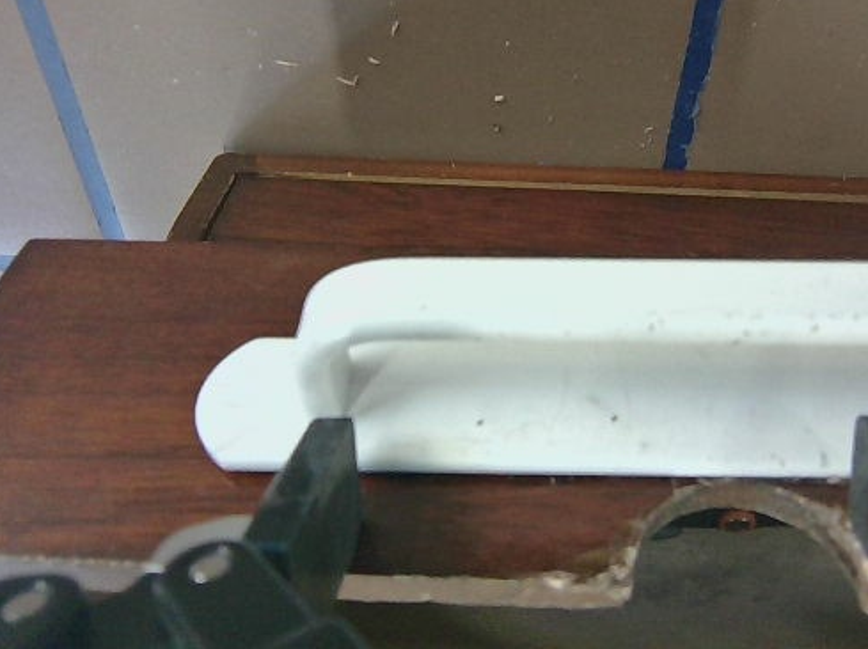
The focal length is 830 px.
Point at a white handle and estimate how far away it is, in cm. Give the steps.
Pixel: (673, 305)
Opposite edges: (645, 476), (647, 261)
Span in pixels = sqrt((647 - 645)^2 + (476 - 261)^2) = 215 px
Physical span: about 4.2 cm
Depth = focal length * physical span / span in pixels = 830 * 4.2 / 215 = 16.2 cm
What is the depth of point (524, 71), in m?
0.309
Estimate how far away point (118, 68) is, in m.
0.313
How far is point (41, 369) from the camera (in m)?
0.199
